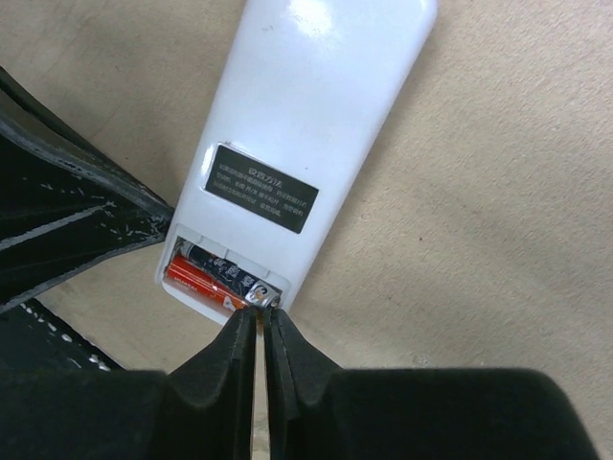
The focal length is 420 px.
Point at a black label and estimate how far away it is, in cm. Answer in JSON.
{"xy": [250, 184], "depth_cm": 14.1}
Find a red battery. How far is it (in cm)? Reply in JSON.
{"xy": [185, 273], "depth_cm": 16.0}
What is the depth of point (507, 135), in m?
0.132
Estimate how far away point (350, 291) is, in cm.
16.0
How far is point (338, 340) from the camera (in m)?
0.167
